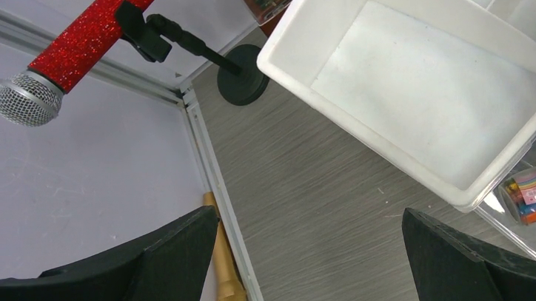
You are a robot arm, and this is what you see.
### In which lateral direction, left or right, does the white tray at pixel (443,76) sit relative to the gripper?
right

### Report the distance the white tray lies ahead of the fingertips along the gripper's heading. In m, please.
0.117 m

